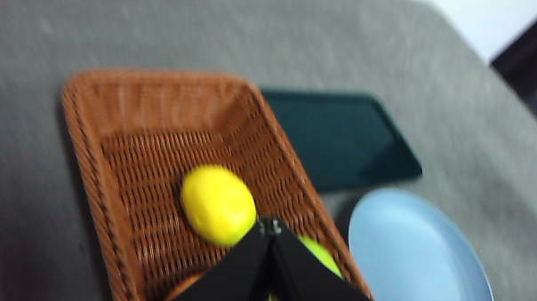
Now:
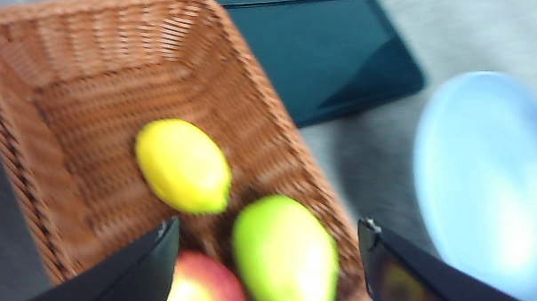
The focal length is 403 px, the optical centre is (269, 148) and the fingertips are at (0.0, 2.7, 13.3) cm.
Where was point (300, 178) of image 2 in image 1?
[317, 227]
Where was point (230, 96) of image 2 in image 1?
[259, 158]
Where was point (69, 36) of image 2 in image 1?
[139, 100]
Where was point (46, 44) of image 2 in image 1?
[120, 104]
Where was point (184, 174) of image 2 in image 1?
[223, 208]
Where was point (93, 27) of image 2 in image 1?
[159, 95]
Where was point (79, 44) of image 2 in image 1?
[144, 107]
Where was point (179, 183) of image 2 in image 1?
[217, 216]
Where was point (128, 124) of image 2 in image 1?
[173, 171]
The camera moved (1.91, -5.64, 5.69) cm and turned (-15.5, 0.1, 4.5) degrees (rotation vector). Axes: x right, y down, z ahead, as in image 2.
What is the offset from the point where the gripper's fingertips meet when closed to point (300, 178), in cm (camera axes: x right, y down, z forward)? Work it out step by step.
In image 1: (317, 227)
Lens distortion: small
Corrected for the turn = (317, 227) rotated by (15.5, -0.1, -4.5) degrees = (317, 113)
Parallax in y = 113 - 178 = -65 px
Pixels from centre = 113 - 148 = -35 px
Depth = (focal length · move down - pixels from centre · move ahead) / parallax = (403 · (-5.64) - (-35) · 5.69) / (-65) = (-2272.92 - (-199.15)) / (-65) = -2073.77 / (-65) = 31.9 cm
Right of the camera = (x - centre x) · depth / focal length = (300 - 269) · 31.9 / 403 = 2.5 cm
Down from the camera = (y - centre y) · depth / focal length = (178 - 148) · 31.9 / 403 = 2.4 cm
Offset = (right, down, depth) - fingertips = (2.5, 2.4, 31.9) - (0.0, 2.7, 13.3) = (2.5, -0.3, 18.6) cm
Between the fingers? no
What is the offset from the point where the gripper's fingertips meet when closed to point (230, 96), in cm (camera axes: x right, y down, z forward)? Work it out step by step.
In image 1: (259, 158)
Lens distortion: small
Corrected for the turn = (259, 158) rotated by (15.5, -0.1, -4.5) degrees = (254, 48)
Parallax in y = 48 - 96 = -48 px
Pixels from centre = 48 - 148 = -100 px
Depth = (focal length · move down - pixels from centre · move ahead) / parallax = (403 · (-5.64) - (-100) · 5.69) / (-48) = (-2272.92 - (-569)) / (-48) = -1703.92 / (-48) = 35.5 cm
Right of the camera = (x - centre x) · depth / focal length = (230 - 269) · 35.5 / 403 = -3.4 cm
Down from the camera = (y - centre y) · depth / focal length = (96 - 148) · 35.5 / 403 = -4.6 cm
Offset = (right, down, depth) - fingertips = (-3.4, -4.6, 35.5) - (0.0, 2.7, 13.3) = (-3.4, -7.3, 22.2) cm
Between the fingers? no
